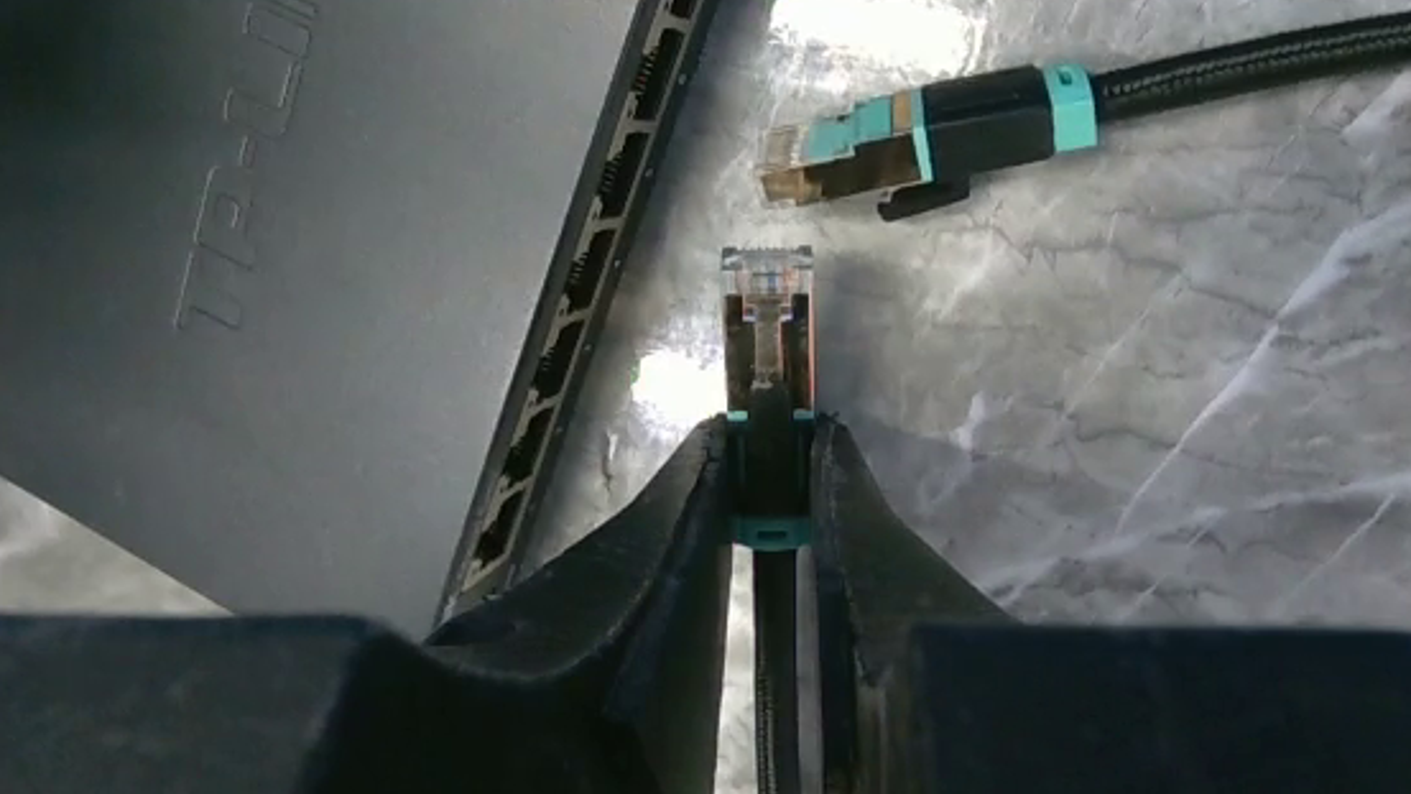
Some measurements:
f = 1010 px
How far into the scene is the teal-booted plug seen at x=922, y=139, counting from the camera?
(A) 0.330 m
(B) 0.127 m
(C) 0.531 m
(D) 0.205 m
B
For a two-finger grasp, how wide is the teal-booted plug seen at x=922, y=139 in m?
0.013 m
What would a ruler say the teal-booted plug seen at x=922, y=139 is, lengthwise?
(A) 0.014 m
(B) 0.008 m
(C) 0.025 m
(D) 0.044 m
D
